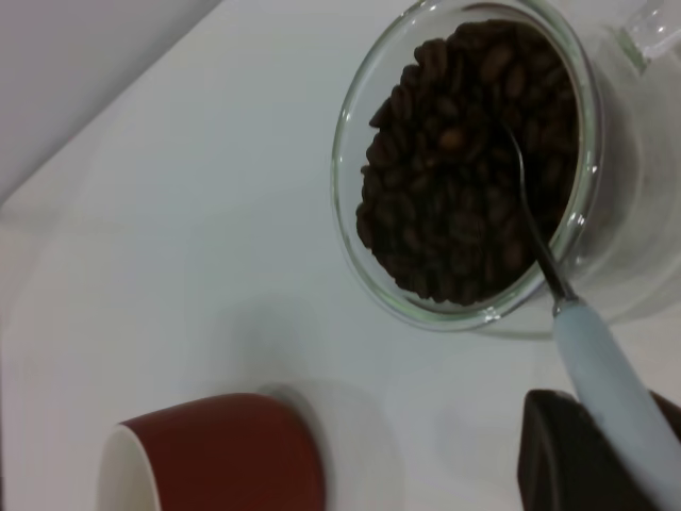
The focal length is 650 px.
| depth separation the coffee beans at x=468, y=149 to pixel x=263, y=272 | 199 mm |
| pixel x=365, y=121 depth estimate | 198 mm |
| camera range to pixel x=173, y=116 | 458 mm |
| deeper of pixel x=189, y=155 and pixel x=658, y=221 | pixel x=189, y=155 |
